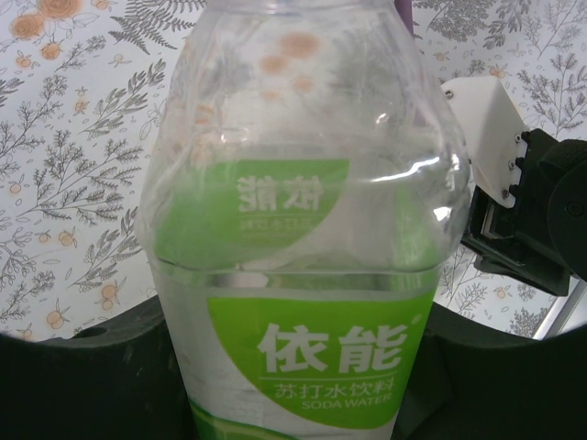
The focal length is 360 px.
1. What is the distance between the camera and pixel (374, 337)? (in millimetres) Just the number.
72
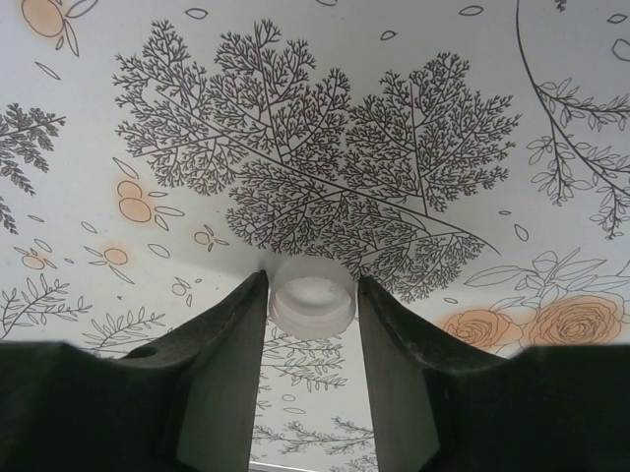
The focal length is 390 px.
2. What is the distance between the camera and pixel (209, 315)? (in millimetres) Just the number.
101
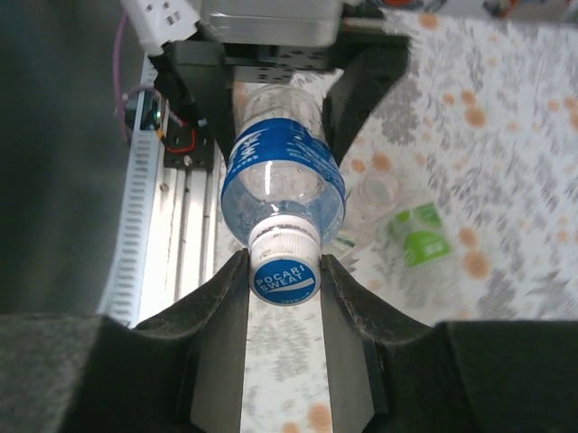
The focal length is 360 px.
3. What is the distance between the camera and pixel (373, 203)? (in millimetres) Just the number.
323
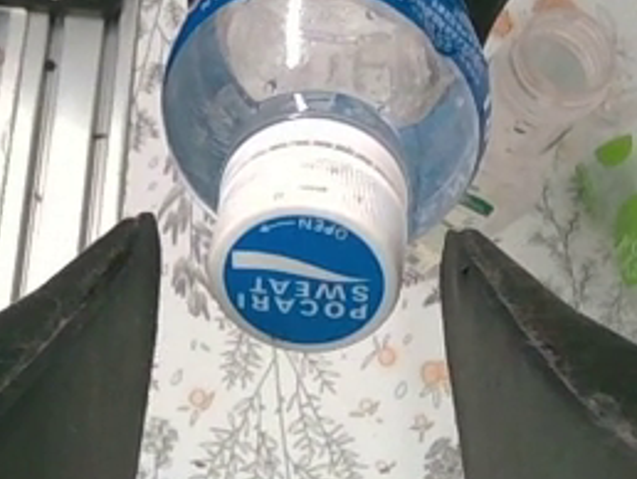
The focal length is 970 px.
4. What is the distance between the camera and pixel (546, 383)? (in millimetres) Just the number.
88
